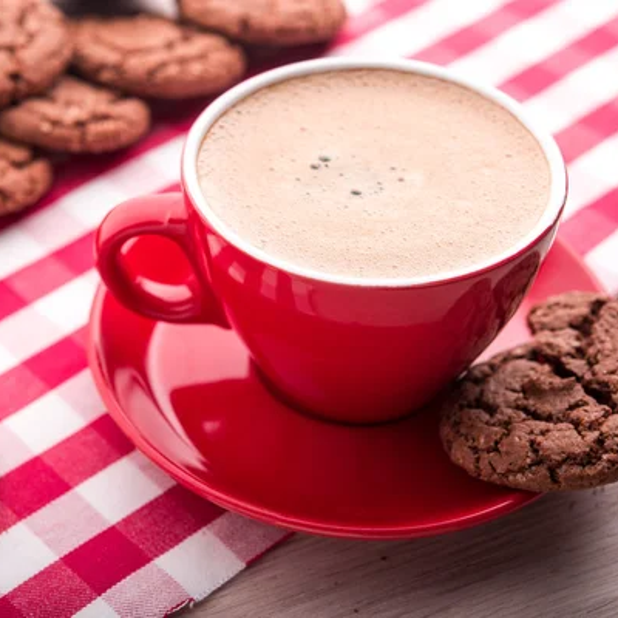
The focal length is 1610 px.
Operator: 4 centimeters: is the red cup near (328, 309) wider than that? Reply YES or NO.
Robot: YES.
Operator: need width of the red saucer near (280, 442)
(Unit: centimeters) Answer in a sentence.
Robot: The breadth of the red saucer near (280, 442) is about 12.1 centimeters.
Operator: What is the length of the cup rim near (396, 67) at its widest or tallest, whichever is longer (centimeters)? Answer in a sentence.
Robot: In the real world, the longest dimension of the cup rim near (396, 67) is about 9.9 centimeters.
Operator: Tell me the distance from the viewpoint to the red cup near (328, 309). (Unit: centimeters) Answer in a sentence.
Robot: From where the picture was taken, the red cup near (328, 309) is about 39.0 centimeters away.
